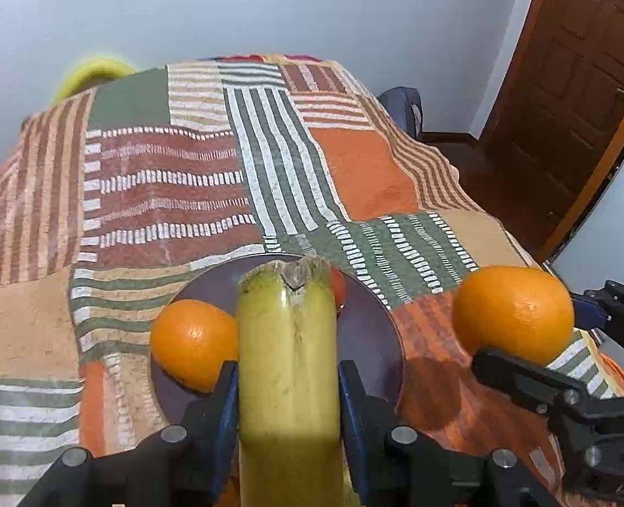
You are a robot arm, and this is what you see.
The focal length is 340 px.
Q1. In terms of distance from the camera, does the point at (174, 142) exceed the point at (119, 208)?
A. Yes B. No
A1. A

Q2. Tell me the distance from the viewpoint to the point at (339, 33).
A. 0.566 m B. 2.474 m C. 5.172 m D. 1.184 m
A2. D

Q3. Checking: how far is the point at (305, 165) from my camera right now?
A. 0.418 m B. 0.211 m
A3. A

